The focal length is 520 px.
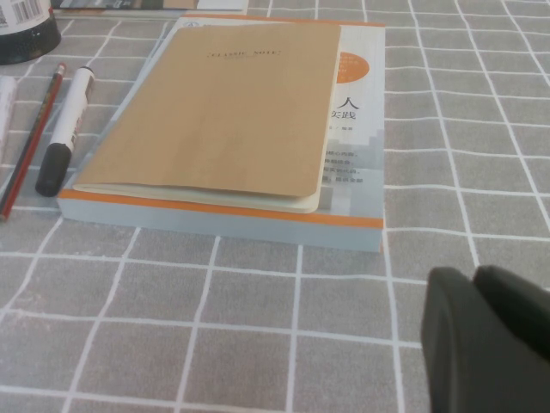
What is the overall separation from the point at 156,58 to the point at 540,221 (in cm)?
29.9

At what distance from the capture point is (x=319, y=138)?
0.320 meters

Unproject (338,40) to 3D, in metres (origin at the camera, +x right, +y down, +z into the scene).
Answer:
(0.055, -0.136, 0.411)

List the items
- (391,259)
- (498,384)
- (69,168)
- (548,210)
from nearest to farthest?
(498,384)
(391,259)
(548,210)
(69,168)

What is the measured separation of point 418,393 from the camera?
22.8 centimetres

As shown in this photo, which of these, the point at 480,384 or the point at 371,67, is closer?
the point at 480,384

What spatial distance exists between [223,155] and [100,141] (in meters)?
0.087

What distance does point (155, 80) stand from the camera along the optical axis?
38.1cm

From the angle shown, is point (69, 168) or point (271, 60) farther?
point (271, 60)

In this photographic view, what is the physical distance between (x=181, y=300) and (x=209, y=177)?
71mm

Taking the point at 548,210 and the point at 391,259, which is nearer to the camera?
the point at 391,259

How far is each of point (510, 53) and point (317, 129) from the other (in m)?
0.237

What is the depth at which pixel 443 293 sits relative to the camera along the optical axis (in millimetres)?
111

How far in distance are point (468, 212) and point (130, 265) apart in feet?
0.651

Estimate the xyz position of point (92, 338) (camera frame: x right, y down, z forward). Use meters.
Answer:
(-0.084, 0.060, 0.250)

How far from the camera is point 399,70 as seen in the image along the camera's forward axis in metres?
0.434

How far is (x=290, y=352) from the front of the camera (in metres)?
0.243

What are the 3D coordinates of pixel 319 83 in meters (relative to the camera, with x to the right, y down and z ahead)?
(0.036, -0.091, 0.366)

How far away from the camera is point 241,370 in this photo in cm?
23.7

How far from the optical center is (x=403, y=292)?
0.879 feet

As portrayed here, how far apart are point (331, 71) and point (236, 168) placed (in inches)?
4.97

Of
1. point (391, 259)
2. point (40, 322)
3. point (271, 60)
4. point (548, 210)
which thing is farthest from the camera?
point (271, 60)

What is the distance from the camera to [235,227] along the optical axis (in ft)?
0.960
